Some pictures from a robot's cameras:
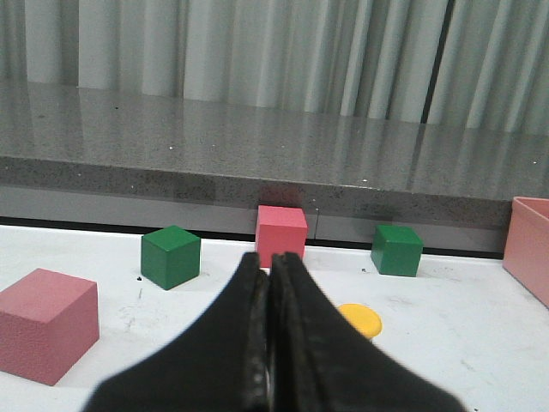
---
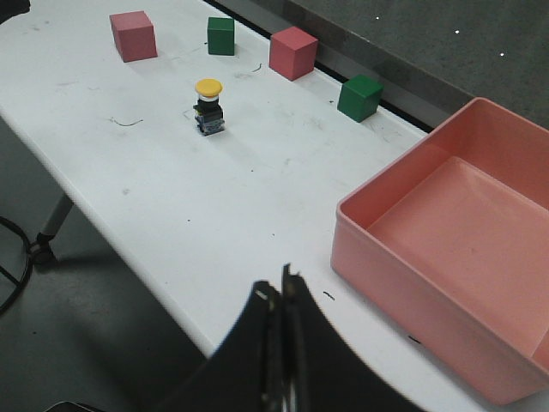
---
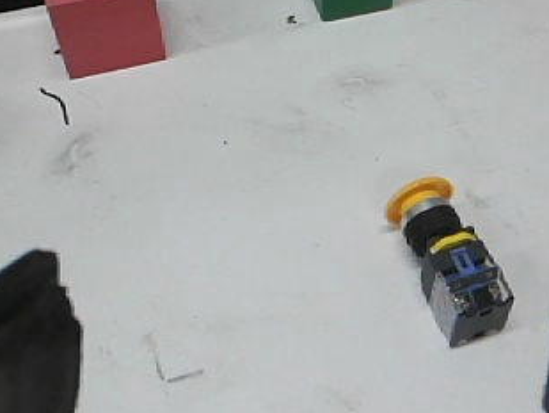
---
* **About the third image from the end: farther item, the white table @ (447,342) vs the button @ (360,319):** the white table
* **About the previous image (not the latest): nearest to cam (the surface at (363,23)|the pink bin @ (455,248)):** the pink bin @ (455,248)
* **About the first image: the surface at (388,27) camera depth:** 100.2 cm
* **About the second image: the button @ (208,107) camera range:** 60.2 cm
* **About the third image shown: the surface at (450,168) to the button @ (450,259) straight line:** 8.8 cm
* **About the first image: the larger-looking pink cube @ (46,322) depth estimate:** 30.6 cm
